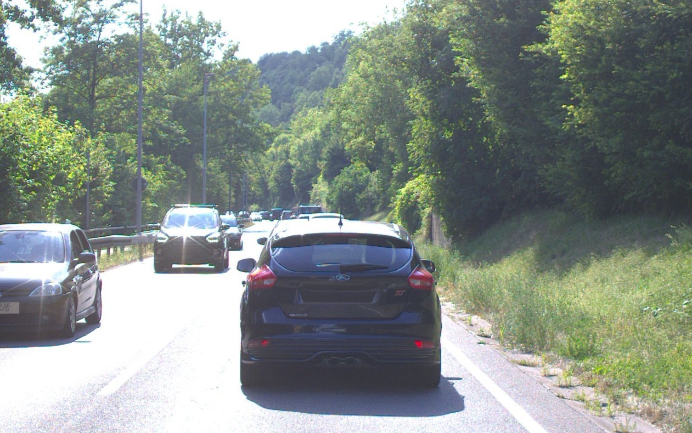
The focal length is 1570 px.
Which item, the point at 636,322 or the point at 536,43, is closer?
the point at 636,322

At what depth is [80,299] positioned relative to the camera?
21.6 meters

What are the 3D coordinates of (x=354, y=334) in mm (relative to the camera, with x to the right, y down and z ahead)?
(69, 968, 13030)

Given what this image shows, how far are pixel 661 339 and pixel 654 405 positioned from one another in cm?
420

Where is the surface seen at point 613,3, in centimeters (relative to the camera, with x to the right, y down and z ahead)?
(483, -382, 2857)

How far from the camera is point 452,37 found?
45088mm

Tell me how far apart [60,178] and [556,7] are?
2389 centimetres

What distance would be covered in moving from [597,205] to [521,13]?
4.56 m

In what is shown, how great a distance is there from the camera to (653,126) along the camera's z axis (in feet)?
93.7

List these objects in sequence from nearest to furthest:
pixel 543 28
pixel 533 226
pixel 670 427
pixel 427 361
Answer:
pixel 670 427 < pixel 427 361 < pixel 543 28 < pixel 533 226

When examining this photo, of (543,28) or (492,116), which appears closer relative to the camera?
(543,28)

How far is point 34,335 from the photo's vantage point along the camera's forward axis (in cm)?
1989

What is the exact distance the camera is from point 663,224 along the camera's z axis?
2859 cm

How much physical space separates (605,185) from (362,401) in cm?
2552

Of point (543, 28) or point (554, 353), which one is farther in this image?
point (543, 28)

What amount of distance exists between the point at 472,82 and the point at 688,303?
1091 inches

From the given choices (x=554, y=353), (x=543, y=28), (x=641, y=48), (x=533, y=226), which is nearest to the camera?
(x=554, y=353)

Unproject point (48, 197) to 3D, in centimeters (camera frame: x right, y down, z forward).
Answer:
(-943, -59, 4986)

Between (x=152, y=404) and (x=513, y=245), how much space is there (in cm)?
2721

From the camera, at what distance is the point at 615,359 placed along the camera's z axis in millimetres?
15316

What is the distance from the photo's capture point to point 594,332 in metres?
16.1

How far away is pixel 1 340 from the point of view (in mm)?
19119

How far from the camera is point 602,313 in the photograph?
19.5 metres
